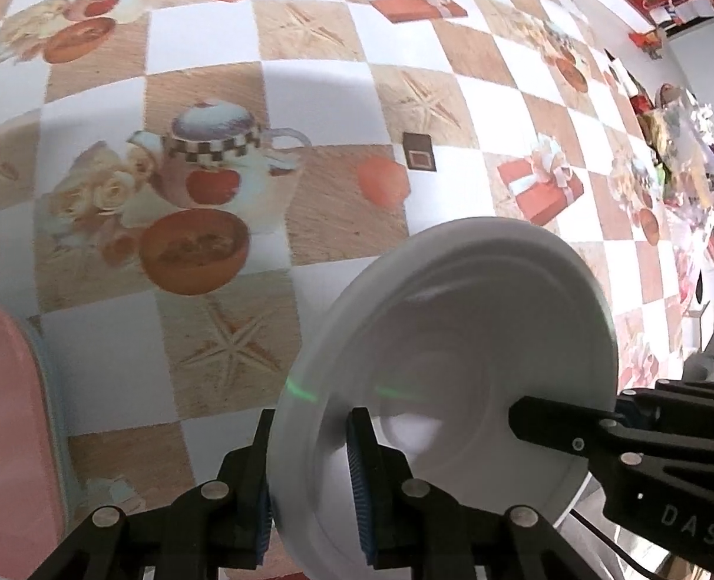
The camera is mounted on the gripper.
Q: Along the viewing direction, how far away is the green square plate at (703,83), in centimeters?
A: I'd need a view that shows the green square plate, and this one doesn't.
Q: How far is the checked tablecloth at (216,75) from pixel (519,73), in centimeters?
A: Just about 23.5 centimetres.
